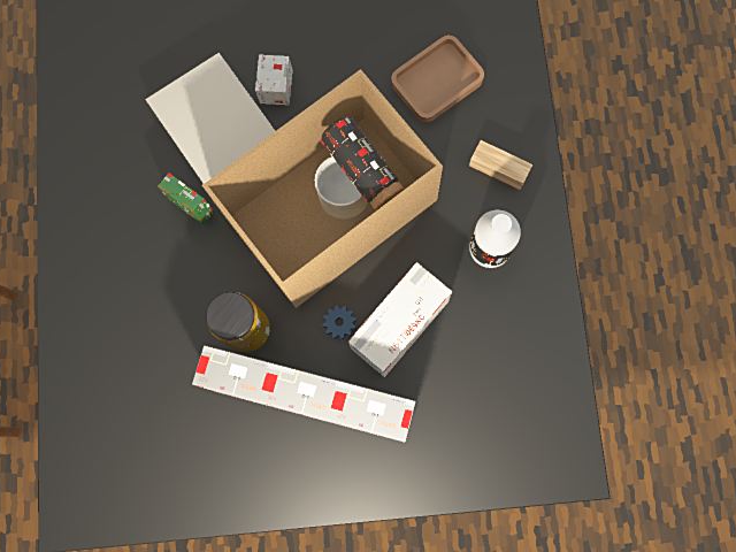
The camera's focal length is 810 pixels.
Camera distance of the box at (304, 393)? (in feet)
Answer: 3.7
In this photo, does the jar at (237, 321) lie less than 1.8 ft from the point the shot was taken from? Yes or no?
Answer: no
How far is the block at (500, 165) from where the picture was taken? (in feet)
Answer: 4.4
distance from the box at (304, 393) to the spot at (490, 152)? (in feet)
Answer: 1.7
